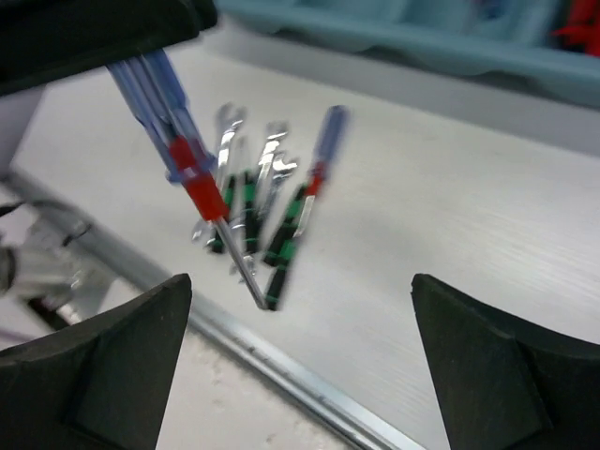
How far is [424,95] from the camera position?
0.38 metres

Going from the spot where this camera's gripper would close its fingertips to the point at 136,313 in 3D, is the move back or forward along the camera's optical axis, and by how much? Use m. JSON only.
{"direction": "back", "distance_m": 0.046}

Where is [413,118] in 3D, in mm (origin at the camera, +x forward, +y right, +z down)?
(378, 112, -112)

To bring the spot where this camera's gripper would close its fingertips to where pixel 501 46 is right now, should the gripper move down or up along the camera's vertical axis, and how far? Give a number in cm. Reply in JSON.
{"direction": "up", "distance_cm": 15.8}

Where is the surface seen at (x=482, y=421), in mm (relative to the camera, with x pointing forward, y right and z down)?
(92, 45, 49)

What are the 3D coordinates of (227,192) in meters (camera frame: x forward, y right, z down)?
(0.439, -0.092, -0.041)

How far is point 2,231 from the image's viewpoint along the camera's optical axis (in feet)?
1.93

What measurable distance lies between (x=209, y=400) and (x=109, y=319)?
0.35 meters

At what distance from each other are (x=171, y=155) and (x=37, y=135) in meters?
0.62

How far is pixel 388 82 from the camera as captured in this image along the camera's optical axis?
15.54 inches

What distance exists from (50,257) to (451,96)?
1.723 ft

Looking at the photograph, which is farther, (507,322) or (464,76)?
(464,76)

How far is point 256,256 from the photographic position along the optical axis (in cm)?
41.8

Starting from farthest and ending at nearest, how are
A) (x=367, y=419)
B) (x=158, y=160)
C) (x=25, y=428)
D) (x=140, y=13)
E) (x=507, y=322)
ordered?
(x=158, y=160) > (x=367, y=419) > (x=140, y=13) > (x=507, y=322) > (x=25, y=428)

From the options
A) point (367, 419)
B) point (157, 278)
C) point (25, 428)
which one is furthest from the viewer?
point (157, 278)

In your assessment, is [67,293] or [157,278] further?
[67,293]

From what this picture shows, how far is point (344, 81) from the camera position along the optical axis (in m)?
0.41

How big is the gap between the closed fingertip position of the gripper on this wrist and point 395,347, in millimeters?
234

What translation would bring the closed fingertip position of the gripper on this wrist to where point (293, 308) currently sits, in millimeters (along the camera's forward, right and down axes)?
(242, -9, 63)

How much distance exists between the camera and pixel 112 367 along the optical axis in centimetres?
8.9

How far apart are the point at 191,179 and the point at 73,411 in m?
0.10

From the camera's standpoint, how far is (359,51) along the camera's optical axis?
0.40 meters

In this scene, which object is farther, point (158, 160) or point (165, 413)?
point (158, 160)

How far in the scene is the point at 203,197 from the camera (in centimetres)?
16.6

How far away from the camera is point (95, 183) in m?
0.54

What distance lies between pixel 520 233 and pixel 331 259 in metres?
0.18
